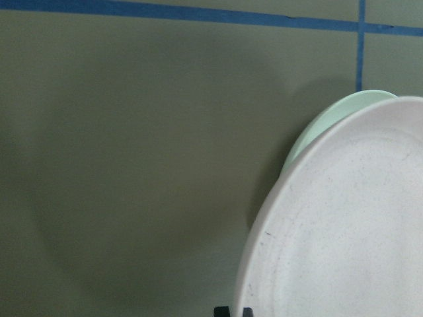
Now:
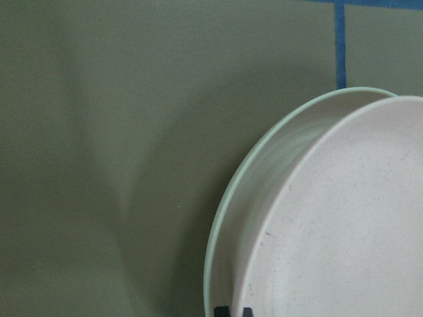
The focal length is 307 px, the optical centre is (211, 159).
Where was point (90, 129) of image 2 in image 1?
[216, 110]
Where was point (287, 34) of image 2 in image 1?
[328, 53]
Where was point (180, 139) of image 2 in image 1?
[263, 119]
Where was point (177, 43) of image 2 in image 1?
[265, 58]
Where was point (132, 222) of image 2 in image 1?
[233, 171]
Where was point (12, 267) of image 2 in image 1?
[170, 193]
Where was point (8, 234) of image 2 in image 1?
[170, 172]
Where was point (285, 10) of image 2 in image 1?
[327, 37]
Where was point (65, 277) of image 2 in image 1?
[196, 202]
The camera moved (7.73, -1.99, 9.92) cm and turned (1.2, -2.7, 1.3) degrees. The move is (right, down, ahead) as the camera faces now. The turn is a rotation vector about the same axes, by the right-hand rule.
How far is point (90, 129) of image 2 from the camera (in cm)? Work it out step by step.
Same point in image 1: (216, 110)
Lens distortion: small
Without the rotation = (216, 110) rotated by (-1.2, 2.7, -1.3) degrees = (229, 116)
Parallax in x = 229 − 90 = 139 px
Pixels from centre = 229 − 211 = 18 px
Depth = (focal length × move right − pixels from centre × move ahead) ÷ parallax = (307 × 7.73 − 18 × 9.92) ÷ 139 = (2373.11 − 178.56) ÷ 139 = 2194.55 ÷ 139 = 15.8 cm
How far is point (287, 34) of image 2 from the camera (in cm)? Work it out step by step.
Same point in image 1: (328, 53)
Lens distortion: small
Without the rotation = (328, 53) rotated by (-1.2, 2.7, -1.3) degrees = (342, 55)
Parallax in x = 342 − 287 = 55 px
Pixels from centre = 342 − 211 = 131 px
Depth = (focal length × move right − pixels from centre × move ahead) ÷ parallax = (307 × 7.73 − 131 × 9.92) ÷ 55 = (2373.11 − 1299.52) ÷ 55 = 1073.59 ÷ 55 = 19.5 cm
